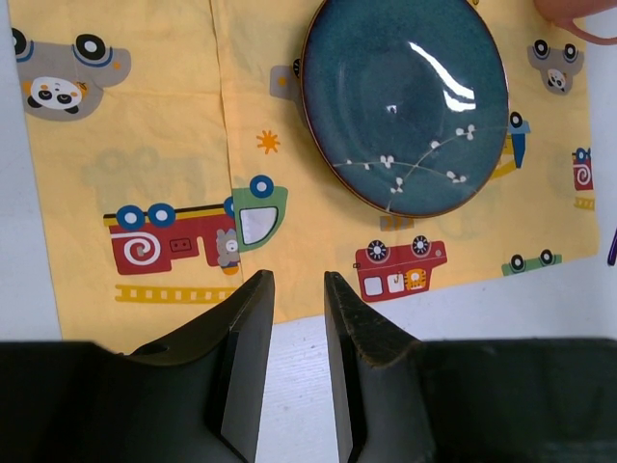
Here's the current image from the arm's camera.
I need to center on the plate at <405, 101>. Shift left or right? Answer in JSON.

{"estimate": "right"}

How far in front of the end effector tip, along its axis, is the plate at <405, 101> in mm? Answer in JSON.

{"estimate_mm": 231}

